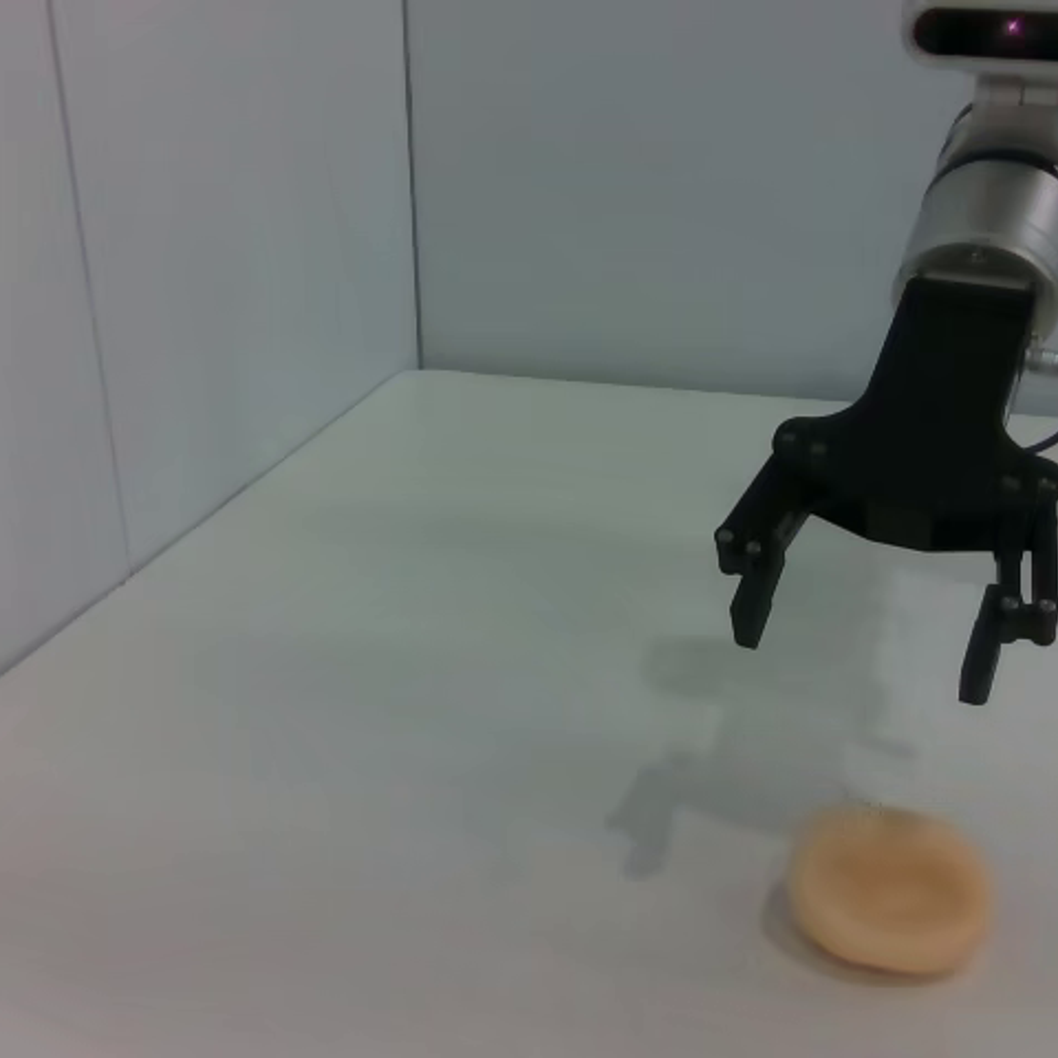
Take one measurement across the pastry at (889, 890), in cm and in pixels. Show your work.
Actual span: about 5.5 cm
Edges: (869, 971), (910, 809)
Span in pixels = sqrt((910 - 869)^2 + (971 - 809)^2) = 167 px
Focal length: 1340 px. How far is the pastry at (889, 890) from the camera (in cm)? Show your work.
Depth = focal length * actual span / span in pixels = 1340 * 5.5 / 167 = 44.1 cm
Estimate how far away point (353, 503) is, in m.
0.759
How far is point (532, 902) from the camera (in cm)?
45.1
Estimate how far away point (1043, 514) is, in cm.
40.5
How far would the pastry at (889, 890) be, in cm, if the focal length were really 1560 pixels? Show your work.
Depth = focal length * actual span / span in pixels = 1560 * 5.5 / 167 = 51.4 cm
